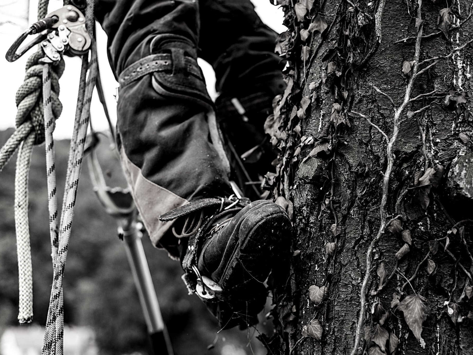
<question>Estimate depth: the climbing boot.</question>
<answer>Around 1.204 metres.</answer>
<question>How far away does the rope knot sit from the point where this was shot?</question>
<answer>Around 1.393 metres.</answer>
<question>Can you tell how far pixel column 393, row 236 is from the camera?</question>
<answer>Around 1.142 metres.</answer>
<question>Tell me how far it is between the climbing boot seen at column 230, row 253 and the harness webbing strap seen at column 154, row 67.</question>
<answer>Around 0.394 metres.</answer>
